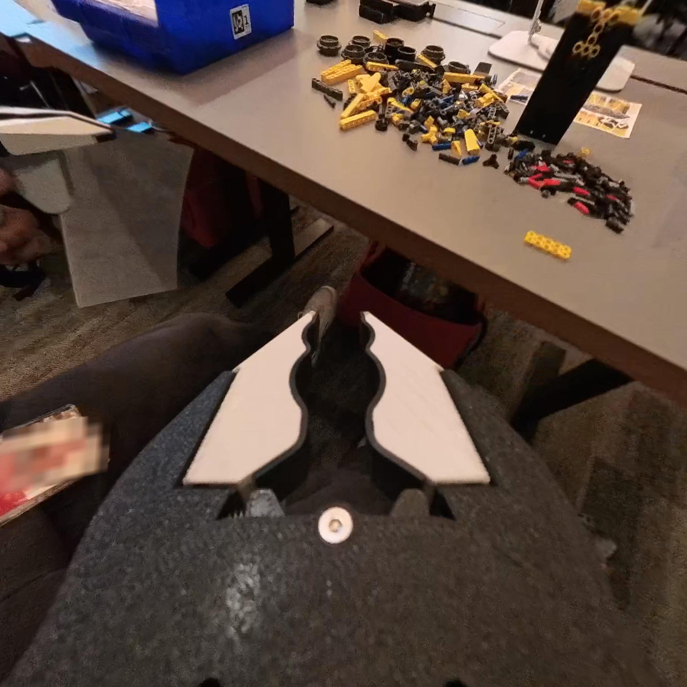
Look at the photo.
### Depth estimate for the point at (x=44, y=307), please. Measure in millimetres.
1031

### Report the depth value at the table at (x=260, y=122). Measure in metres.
0.345

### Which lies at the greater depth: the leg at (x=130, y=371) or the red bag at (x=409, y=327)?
red bag

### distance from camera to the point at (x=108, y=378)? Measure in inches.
12.3

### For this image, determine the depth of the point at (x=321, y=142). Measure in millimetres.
333

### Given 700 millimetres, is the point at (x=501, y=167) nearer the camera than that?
yep

